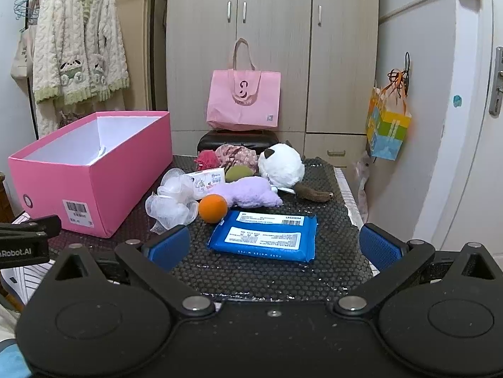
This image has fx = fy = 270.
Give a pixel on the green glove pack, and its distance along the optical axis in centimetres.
Can't see any green glove pack.
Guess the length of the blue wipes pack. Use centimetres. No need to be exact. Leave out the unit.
13
